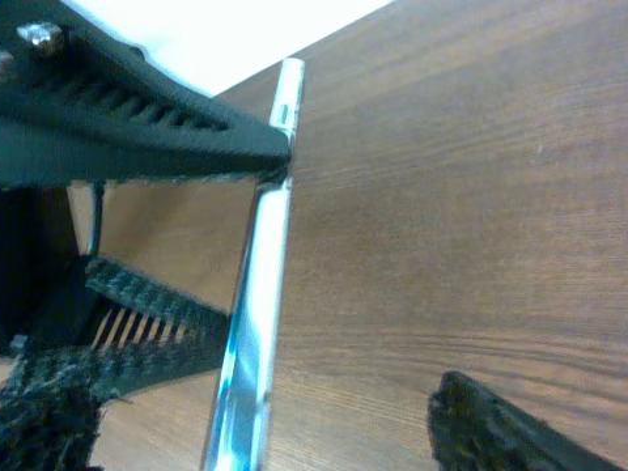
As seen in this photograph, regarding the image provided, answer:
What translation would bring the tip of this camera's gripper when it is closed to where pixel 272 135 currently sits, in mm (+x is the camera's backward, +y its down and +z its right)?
(-7, -58, 0)

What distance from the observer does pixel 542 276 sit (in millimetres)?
261

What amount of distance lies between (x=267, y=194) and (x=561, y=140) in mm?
261

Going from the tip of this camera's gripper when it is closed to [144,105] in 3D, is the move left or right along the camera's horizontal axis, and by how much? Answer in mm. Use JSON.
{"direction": "left", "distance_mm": 30}

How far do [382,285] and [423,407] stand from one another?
0.092 meters

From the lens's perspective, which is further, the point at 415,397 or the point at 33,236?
the point at 415,397

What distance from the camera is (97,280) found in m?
0.153

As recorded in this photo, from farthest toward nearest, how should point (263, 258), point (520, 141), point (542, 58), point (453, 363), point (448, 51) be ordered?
point (448, 51), point (542, 58), point (520, 141), point (453, 363), point (263, 258)

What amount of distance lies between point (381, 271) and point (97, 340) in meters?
0.230

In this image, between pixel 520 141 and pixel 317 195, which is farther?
pixel 317 195

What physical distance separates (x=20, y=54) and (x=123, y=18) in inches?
24.47

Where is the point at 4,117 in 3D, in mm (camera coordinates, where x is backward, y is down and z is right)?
(-70, -21, -55)

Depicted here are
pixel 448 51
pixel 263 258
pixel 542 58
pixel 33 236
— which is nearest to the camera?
pixel 263 258

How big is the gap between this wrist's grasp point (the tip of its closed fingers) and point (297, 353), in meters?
0.263

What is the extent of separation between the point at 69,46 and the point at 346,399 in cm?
27.3

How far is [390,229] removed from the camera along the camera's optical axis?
349 millimetres

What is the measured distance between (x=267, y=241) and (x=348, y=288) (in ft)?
0.843

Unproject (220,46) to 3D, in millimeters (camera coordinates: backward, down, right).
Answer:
(-610, -277, -138)

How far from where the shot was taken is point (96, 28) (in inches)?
3.98

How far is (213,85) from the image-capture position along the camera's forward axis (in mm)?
694

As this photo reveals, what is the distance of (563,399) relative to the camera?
0.745 feet

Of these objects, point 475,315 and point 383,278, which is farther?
point 383,278

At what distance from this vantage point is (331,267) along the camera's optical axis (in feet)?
1.216

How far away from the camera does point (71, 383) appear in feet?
0.259

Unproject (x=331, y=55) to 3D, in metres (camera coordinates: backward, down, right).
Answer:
(-0.533, -0.224, 0.021)

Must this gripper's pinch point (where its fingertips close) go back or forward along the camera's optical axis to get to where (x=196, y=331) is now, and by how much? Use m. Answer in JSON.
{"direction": "forward", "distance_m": 0.050}

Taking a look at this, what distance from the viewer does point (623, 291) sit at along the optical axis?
0.766ft
